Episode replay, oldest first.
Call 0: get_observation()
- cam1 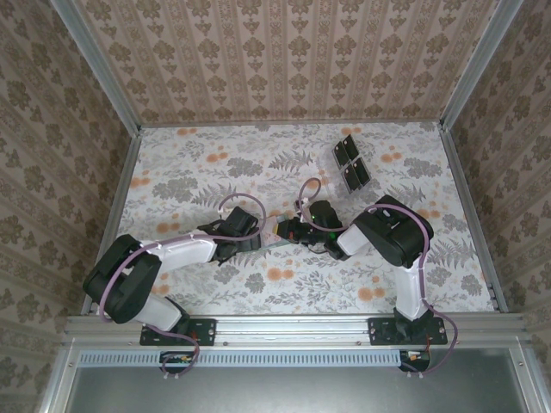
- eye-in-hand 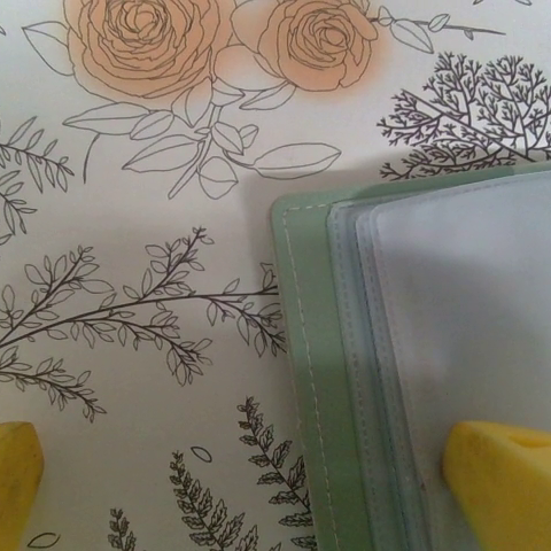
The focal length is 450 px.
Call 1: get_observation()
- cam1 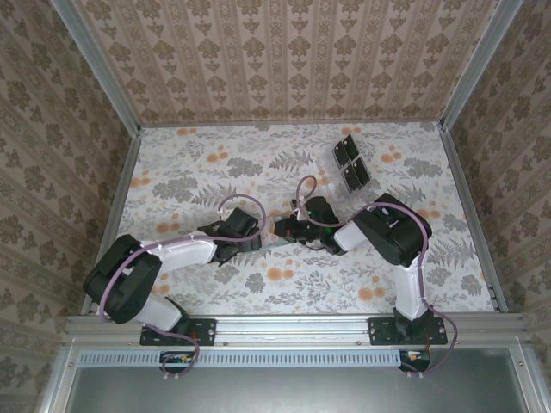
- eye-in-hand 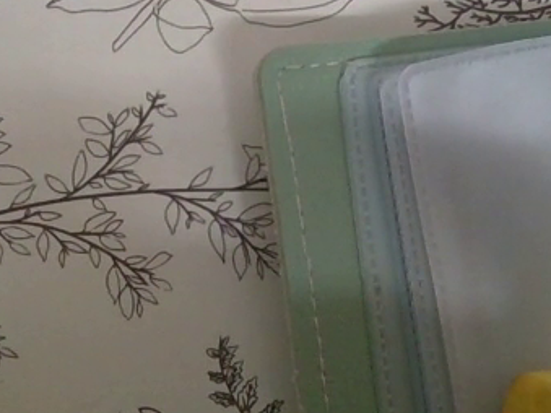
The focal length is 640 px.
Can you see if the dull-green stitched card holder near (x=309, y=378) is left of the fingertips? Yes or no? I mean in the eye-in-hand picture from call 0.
no
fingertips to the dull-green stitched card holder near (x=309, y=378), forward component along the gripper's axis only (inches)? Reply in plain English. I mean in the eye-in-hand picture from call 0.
The dull-green stitched card holder near (x=309, y=378): 0.4 inches.
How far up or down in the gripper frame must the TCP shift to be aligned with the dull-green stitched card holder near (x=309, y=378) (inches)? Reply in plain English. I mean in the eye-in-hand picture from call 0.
Estimate: 0.3 inches up.
